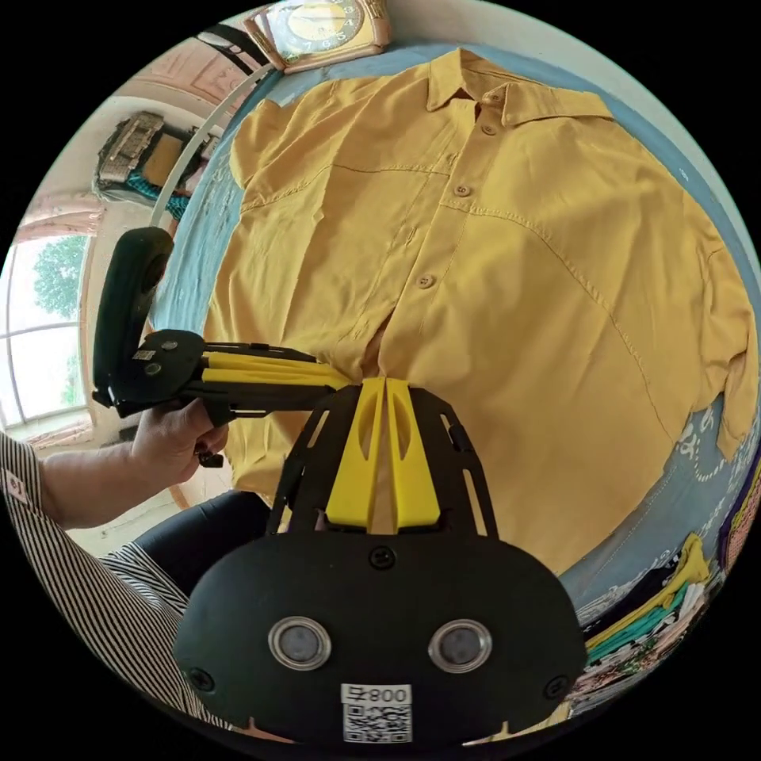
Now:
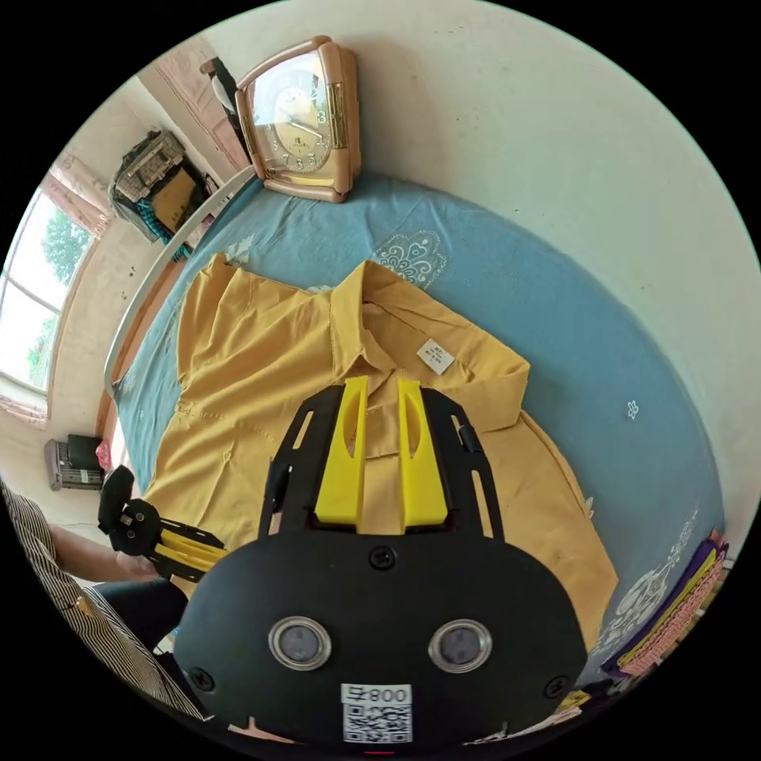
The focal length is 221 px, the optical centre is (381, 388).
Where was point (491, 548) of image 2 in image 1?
on the gripper
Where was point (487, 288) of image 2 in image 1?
out of view
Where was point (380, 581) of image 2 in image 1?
on the gripper
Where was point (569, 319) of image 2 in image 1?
out of view
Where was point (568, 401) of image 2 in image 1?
out of view
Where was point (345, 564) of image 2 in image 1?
on the gripper
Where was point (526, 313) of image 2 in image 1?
out of view
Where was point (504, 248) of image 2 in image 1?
out of view
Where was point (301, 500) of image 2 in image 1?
on the gripper
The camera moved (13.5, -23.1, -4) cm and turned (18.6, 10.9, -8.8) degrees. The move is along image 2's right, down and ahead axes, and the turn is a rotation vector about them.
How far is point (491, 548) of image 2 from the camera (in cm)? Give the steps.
Match in image 1: it moves with the camera, so can't triangulate
Estimated depth ≈ 4.5 cm
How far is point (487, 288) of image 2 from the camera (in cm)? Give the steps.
Match in image 1: out of view, so can't triangulate
Estimated depth ≈ 24.5 cm
